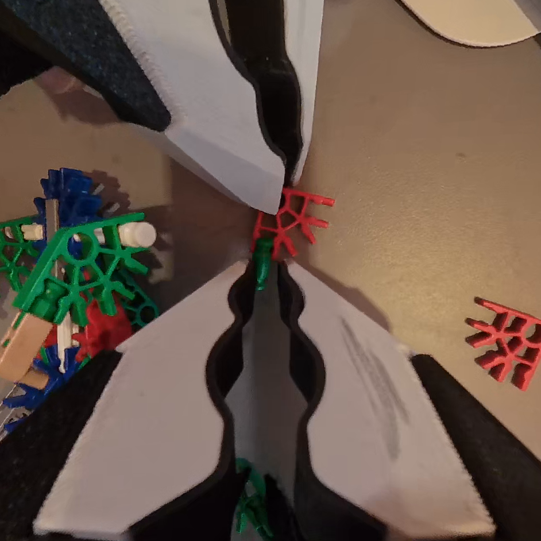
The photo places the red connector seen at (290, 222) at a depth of 16.1 cm.
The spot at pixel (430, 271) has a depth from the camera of 15.6 cm.
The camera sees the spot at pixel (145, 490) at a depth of 6.6 cm.
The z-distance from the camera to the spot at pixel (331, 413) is 8.0 cm.
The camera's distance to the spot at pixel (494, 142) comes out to 15.2 cm.
